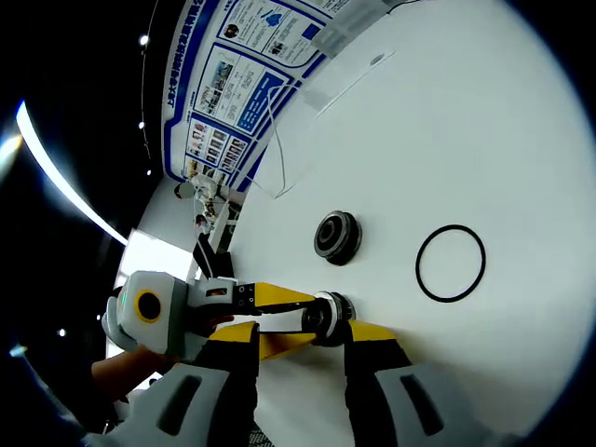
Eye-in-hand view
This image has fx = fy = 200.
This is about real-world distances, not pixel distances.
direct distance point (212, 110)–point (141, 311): 291 centimeters
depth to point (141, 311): 10 centimeters
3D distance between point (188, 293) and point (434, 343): 19 centimeters
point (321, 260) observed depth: 19 centimeters
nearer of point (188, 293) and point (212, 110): point (188, 293)
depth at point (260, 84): 180 centimeters
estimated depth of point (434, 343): 7 centimeters
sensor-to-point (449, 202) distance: 10 centimeters
